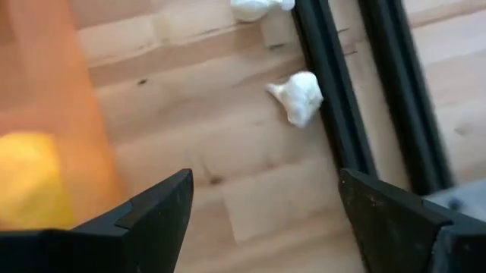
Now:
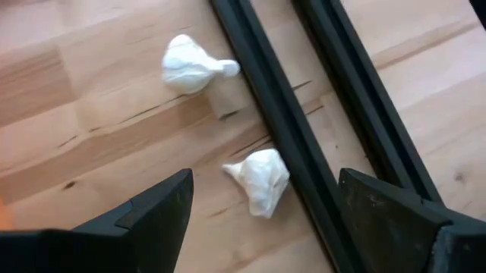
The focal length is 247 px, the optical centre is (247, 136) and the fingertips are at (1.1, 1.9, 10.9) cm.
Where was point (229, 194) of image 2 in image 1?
[269, 109]
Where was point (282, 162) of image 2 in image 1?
[318, 87]
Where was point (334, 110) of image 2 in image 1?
[366, 56]
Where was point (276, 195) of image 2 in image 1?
[309, 111]
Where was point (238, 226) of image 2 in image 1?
[272, 136]
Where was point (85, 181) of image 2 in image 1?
[155, 81]
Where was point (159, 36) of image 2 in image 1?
out of view
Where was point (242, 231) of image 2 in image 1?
[275, 141]
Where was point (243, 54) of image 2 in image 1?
out of view
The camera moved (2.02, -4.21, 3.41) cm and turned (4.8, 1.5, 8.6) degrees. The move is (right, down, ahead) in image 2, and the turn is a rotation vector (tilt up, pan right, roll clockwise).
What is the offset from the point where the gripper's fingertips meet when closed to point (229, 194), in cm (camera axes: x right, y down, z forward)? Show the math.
In image 1: (269, 109)
Lens distortion: small
Without the rotation = (269, 109) rotated by (-4.8, -1.5, -8.6) degrees = (260, 127)
Disparity in y = 127 - 194 = -67 px
Pixels from centre = 127 - 136 = -9 px
Depth = (focal length × move down - pixels from centre × move ahead) / disparity = (247 × (-4.21) - (-9) × 3.41) / (-67) = (-1039.87 - (-30.69)) / (-67) = -1009.18 / (-67) = 15.1 cm
Right of the camera = (x - centre x) × depth / focal length = (229 - 247) × 15.1 / 247 = -1.1 cm
Down from the camera = (y - centre y) × depth / focal length = (194 - 136) × 15.1 / 247 = 3.5 cm
From the fingertips = (right, down, depth) - fingertips = (-1.1, 3.5, 15.1) - (1.1, 1.9, 10.9) = (-2.2, 1.6, 4.2) cm
Would closing now pinch that exact spot? no
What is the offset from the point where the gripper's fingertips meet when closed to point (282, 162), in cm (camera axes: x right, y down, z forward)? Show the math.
In image 1: (318, 87)
Lens distortion: small
Without the rotation = (318, 87) rotated by (-4.8, -1.5, -8.6) degrees = (304, 99)
Disparity in y = 99 - 162 = -63 px
Pixels from centre = 99 - 136 = -37 px
Depth = (focal length × move down - pixels from centre × move ahead) / disparity = (247 × (-4.21) - (-37) × 3.41) / (-63) = (-1039.87 - (-126.17)) / (-63) = -913.7 / (-63) = 14.5 cm
Right of the camera = (x - centre x) × depth / focal length = (282 - 247) × 14.5 / 247 = 2.1 cm
Down from the camera = (y - centre y) × depth / focal length = (162 - 136) × 14.5 / 247 = 1.5 cm
From the fingertips = (right, down, depth) - fingertips = (2.1, 1.5, 14.5) - (1.1, 1.9, 10.9) = (1.0, -0.4, 3.6) cm
Would closing now pinch that exact spot? no
